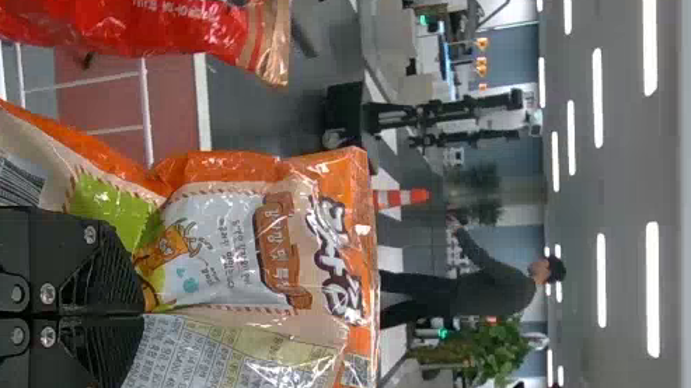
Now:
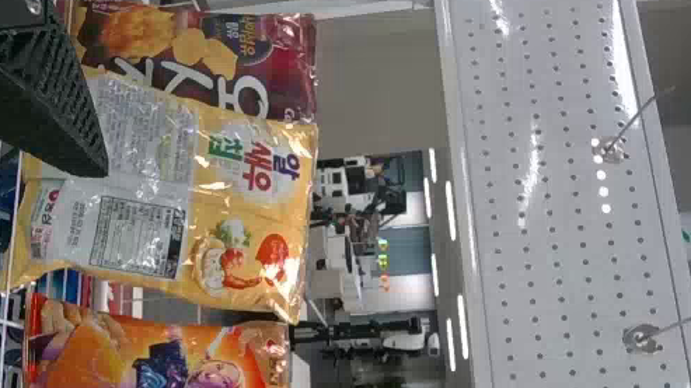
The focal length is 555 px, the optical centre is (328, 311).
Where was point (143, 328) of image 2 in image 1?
out of view
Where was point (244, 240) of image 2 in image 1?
out of view
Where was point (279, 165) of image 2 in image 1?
out of view
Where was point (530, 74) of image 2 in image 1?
out of view
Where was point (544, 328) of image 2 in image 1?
out of view
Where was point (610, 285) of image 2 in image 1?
out of view
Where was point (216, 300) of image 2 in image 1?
out of view
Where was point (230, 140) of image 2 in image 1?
out of view
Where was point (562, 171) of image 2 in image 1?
out of view
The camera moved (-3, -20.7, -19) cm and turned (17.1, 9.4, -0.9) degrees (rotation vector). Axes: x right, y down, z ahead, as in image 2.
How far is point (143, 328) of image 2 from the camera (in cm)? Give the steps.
In image 1: out of view, so can't triangulate
Depth by eye ≈ 43.7 cm
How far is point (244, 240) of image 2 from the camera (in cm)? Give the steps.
In image 1: out of view, so can't triangulate
Depth by eye ≈ 46.1 cm
